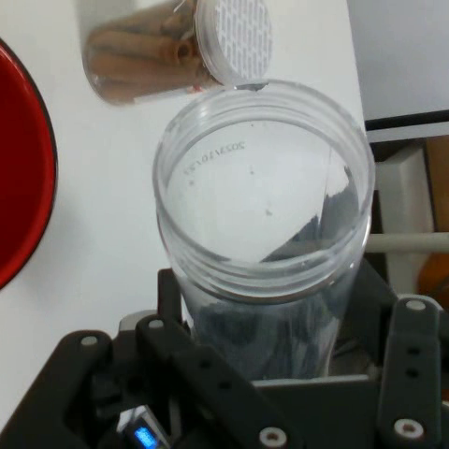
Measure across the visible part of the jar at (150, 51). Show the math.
Actual size ~ 13.2 cm
Edges: (84, 63), (270, 31)
Apparent size = sqrt((270 - 84)**2 + (63 - 31)**2) = 189 px
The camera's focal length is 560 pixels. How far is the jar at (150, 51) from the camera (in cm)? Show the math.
Distance = focal length * actual size / apparent size = 560 * 13.2 / 189 = 39.1 cm
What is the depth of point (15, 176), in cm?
31.9
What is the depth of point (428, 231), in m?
1.284
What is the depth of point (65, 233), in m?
0.395
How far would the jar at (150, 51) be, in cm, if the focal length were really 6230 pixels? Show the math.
Distance = focal length * actual size / apparent size = 6230 * 13.2 / 189 = 435.1 cm
